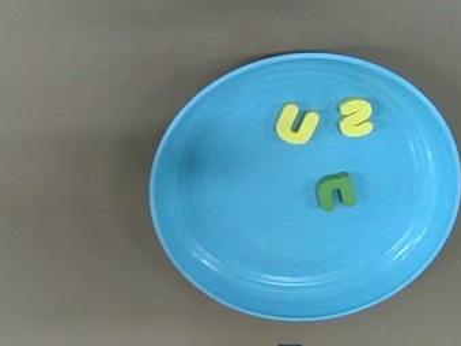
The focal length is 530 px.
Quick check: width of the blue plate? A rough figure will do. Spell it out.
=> One hundred ninety-four millimetres
